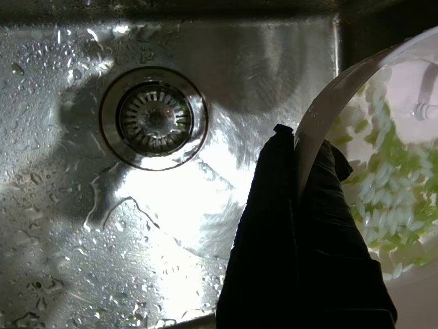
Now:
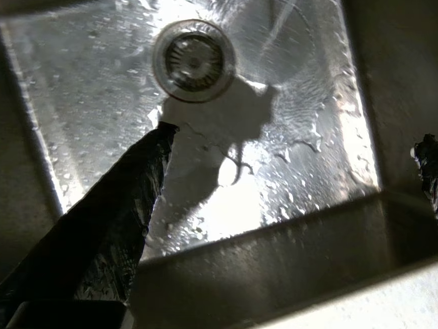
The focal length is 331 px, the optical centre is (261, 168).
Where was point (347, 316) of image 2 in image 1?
out of view
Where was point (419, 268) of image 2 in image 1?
out of view
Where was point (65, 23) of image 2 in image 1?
out of view
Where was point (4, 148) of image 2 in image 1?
out of view
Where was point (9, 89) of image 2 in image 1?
out of view
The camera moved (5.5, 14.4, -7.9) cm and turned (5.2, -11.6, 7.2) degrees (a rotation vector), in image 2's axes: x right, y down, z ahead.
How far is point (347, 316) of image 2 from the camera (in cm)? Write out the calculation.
Match in image 1: out of view, so can't triangulate
Depth by eye ≈ 30.9 cm
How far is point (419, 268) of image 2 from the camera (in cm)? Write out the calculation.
Match in image 1: out of view, so can't triangulate
Depth by eye ≈ 31.8 cm
